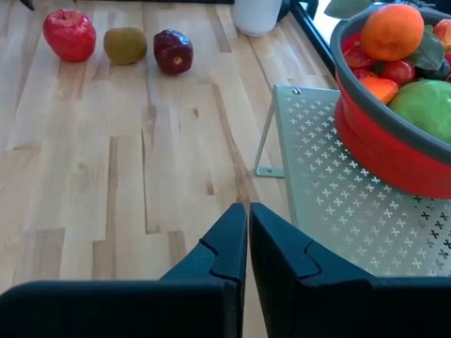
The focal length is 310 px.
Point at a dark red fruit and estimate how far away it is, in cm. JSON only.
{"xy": [398, 69], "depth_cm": 24.1}
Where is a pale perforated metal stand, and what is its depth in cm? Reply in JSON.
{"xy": [407, 235], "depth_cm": 22.5}
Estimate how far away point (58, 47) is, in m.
0.48
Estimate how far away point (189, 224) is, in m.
0.36
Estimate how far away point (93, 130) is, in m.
0.43
